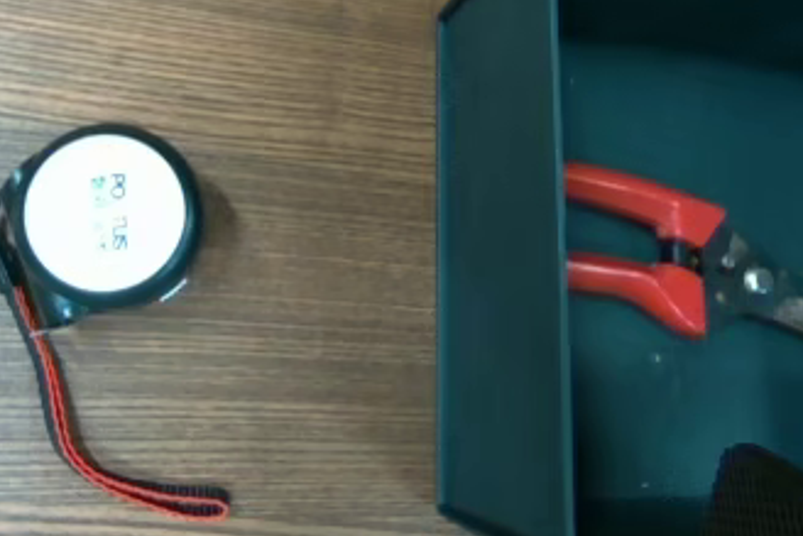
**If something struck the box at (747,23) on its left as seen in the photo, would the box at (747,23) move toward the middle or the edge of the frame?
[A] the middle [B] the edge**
B

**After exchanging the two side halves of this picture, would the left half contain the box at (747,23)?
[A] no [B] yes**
B

